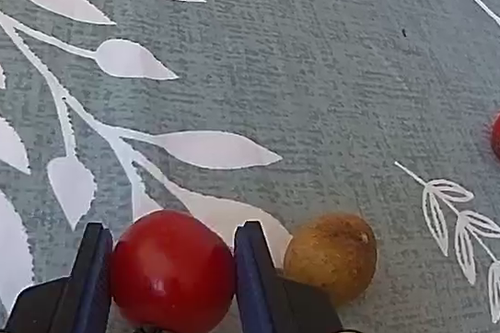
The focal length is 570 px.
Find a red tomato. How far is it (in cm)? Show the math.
Location: (170, 269)
Edges: (157, 328), (189, 215)
Size in pixels = √((189 − 157)² + (328 − 215)²) = 117 px
Physical size ≈ 2.5 cm
Distance from the camera = focal length × physical size ÷ size in pixels = 570 × 2.5 ÷ 117 = 12.2 cm
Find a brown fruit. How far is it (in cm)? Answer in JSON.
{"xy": [334, 249], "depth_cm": 14.2}
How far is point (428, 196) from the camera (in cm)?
19.1
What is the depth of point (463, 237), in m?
0.182
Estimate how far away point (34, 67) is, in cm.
18.6
